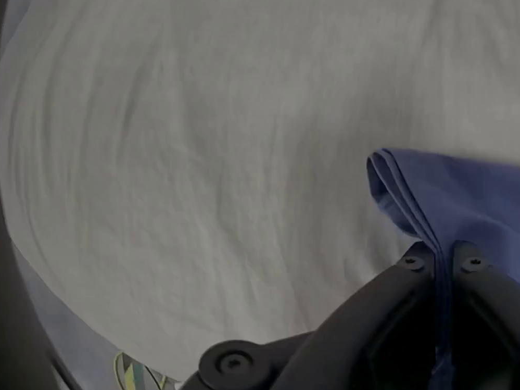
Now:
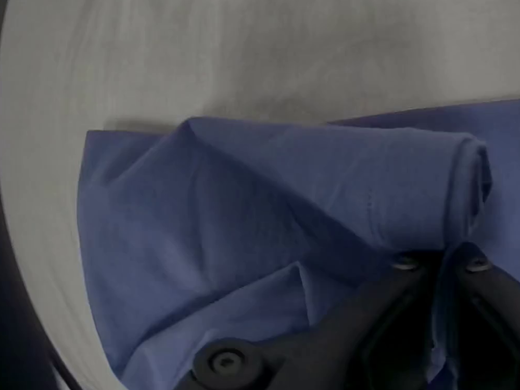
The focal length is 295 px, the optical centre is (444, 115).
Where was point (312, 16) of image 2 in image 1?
out of view
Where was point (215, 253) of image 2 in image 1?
out of view
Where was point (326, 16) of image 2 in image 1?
out of view
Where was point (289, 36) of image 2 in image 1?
out of view
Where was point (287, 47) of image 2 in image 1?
out of view
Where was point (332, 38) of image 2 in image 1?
out of view
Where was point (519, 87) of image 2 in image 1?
out of view
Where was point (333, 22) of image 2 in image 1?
out of view
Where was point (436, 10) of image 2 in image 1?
out of view
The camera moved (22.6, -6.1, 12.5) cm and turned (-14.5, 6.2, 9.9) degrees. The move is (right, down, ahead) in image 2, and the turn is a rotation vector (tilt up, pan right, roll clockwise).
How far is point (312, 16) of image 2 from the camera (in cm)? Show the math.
Match in image 1: out of view, so can't triangulate
Depth by eye ≈ 14.0 cm
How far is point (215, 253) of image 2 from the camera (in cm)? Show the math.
Match in image 1: out of view, so can't triangulate
Depth by eye ≈ 10.0 cm
